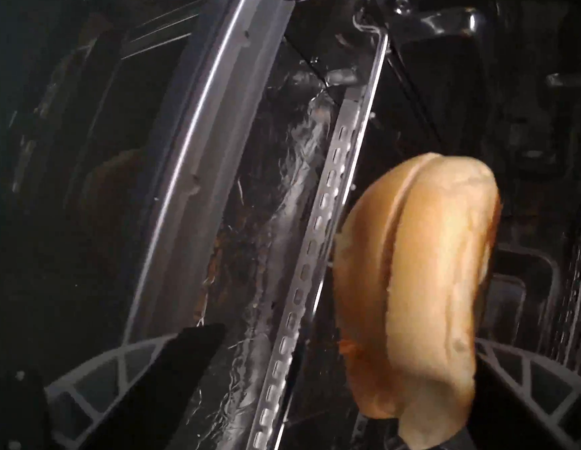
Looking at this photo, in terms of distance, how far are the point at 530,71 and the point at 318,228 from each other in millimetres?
128

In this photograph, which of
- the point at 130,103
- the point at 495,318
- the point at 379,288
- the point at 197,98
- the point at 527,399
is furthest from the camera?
the point at 495,318

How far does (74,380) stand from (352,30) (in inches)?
6.07

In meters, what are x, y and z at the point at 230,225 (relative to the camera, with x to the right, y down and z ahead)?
(-0.030, 0.000, 0.162)

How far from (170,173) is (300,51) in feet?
0.339

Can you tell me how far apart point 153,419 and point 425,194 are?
92mm

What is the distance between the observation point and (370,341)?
0.086 metres

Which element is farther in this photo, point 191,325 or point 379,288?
point 191,325

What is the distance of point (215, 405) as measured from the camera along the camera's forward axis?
0.535 feet

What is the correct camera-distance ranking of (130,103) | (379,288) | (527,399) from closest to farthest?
(527,399), (379,288), (130,103)

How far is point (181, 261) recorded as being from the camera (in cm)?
11.8

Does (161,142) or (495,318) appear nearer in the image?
(161,142)

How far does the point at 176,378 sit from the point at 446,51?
163 mm

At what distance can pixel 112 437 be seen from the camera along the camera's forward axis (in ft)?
0.212

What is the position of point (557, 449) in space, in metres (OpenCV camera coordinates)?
(0.049, 0.041, 0.045)

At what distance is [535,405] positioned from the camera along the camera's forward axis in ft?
0.178

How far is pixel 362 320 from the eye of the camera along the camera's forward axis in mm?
87

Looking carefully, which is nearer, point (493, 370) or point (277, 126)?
point (493, 370)

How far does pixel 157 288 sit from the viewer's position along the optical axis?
11.3 cm

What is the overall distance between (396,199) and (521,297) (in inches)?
12.04

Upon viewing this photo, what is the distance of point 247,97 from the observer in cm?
12.9

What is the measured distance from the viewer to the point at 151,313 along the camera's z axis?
111mm

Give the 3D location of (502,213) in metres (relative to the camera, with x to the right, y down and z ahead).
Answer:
(0.212, -0.014, 0.300)
